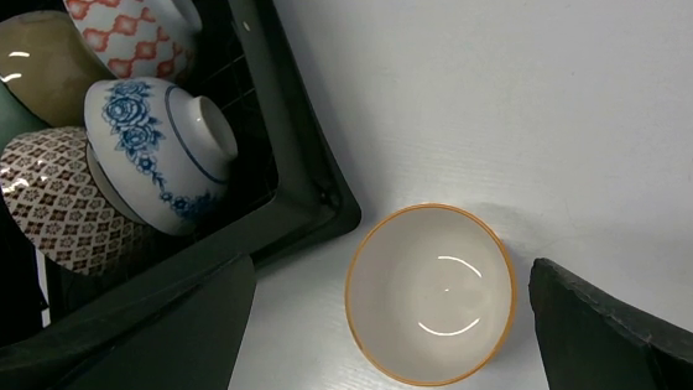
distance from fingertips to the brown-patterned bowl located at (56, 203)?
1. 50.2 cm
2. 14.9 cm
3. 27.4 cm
3. 27.4 cm
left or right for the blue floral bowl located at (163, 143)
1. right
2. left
2. left
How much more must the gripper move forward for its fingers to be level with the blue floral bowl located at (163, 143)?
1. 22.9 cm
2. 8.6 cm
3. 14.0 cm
3. 14.0 cm
